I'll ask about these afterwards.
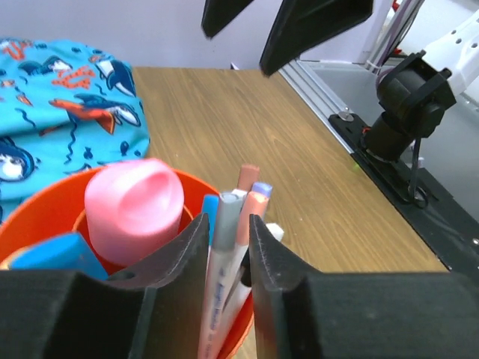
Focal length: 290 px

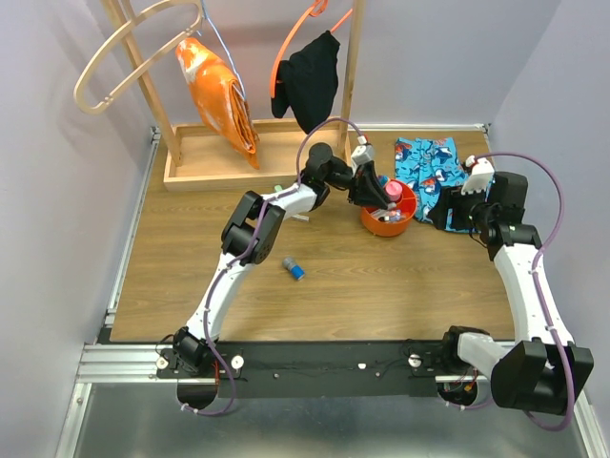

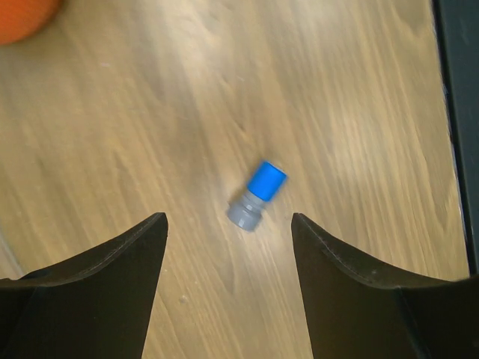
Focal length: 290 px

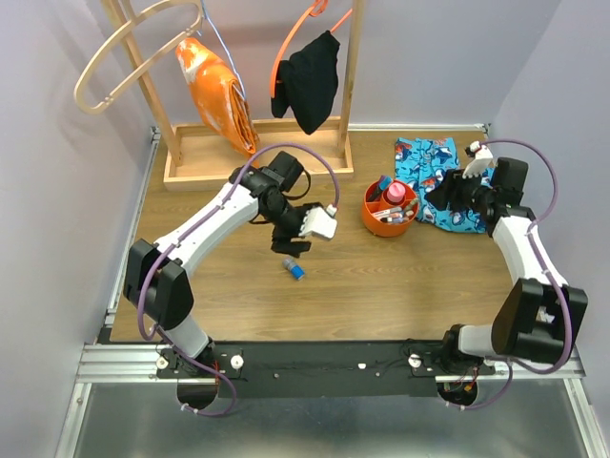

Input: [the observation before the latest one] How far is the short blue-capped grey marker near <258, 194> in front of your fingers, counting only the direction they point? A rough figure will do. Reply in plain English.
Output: Around 8 cm forward.
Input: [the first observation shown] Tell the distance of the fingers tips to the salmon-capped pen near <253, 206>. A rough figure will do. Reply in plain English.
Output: Roughly 2 cm.
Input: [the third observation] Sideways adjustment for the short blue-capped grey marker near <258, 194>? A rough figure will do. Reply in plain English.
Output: That's 2 cm right.
